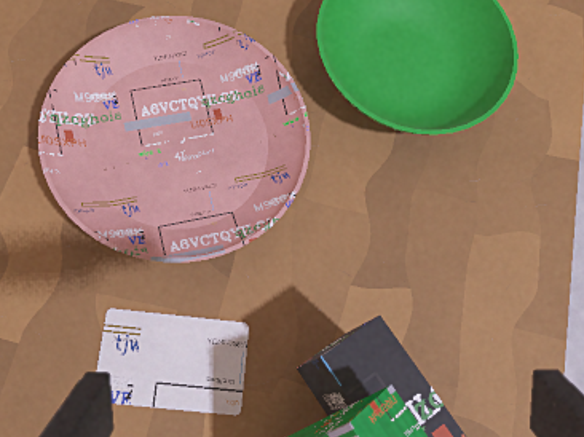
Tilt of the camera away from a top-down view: 20°
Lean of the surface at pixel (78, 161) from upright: 61°
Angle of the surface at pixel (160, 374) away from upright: 90°
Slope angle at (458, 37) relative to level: 36°
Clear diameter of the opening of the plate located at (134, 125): 16.4 cm
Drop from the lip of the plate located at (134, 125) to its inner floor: 1.7 cm
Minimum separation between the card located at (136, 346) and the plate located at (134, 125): 3.4 cm
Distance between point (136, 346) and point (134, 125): 14.2 cm
